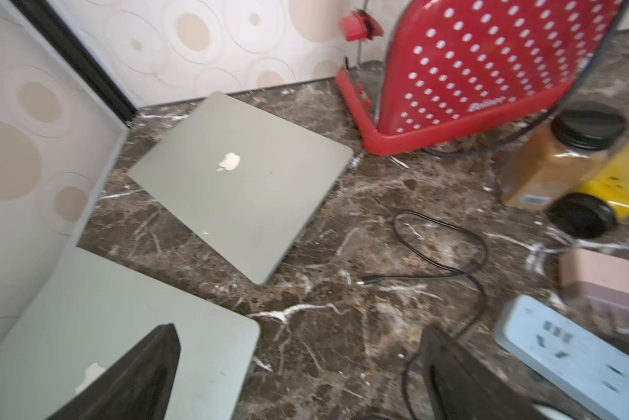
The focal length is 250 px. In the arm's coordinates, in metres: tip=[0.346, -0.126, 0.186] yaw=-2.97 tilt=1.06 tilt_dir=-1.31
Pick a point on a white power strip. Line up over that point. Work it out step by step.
White power strip: pixel (585, 366)
Going straight down, the gripper lands at: (324, 360)
Error right in the image ≈ 0.198 m
Error up in the image ≈ -0.007 m
Image right, in the arm's axes = (cos(yaw), sin(yaw)) = (cos(-2.97), sin(-2.97)) = (-0.985, -0.171)
Image up, in the arm's axes = (-sin(yaw), cos(yaw)) = (0.171, -0.985)
Move = error right × image right + error up × image up = 0.198 × (-0.985, -0.171) + (-0.007) × (0.171, -0.985) = (-0.196, -0.027) m
Target = tip + move = (0.346, -0.126) + (-0.196, -0.027) = (0.150, -0.153) m
Length of the move = √((-0.196)² + (-0.027)²) = 0.198 m
Lined up to begin with (within 0.02 m)? 0.198 ≥ 0.02, so no
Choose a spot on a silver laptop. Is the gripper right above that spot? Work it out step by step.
Silver laptop: pixel (241, 172)
Going straight down, the gripper lands at: (324, 360)
Error right in the image ≈ -0.105 m
Error up in the image ≈ 0.218 m
Image right, in the arm's axes = (cos(yaw), sin(yaw)) = (cos(-2.97), sin(-2.97)) = (-0.985, -0.171)
Image up, in the arm's axes = (-sin(yaw), cos(yaw)) = (0.171, -0.985)
Move = error right × image right + error up × image up = -0.105 × (-0.985, -0.171) + 0.218 × (0.171, -0.985) = (0.141, -0.197) m
Target = tip + move = (0.346, -0.126) + (0.141, -0.197) = (0.487, -0.323) m
Length of the move = √(0.141² + (-0.197)²) = 0.242 m
Lined up (within 0.02 m)? 0.242 ≥ 0.02, so no
